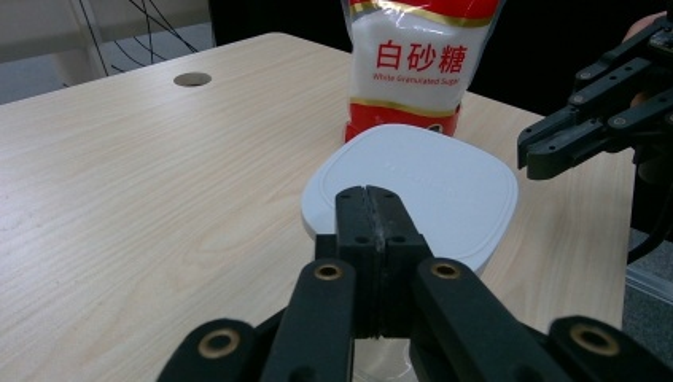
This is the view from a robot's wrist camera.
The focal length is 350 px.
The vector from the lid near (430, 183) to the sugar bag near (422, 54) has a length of 7.2 inches.
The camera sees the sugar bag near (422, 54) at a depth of 10.9 inches.
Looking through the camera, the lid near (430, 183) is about 5.3 inches away.
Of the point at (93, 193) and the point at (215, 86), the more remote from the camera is the point at (215, 86).
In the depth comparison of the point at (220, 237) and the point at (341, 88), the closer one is the point at (220, 237).
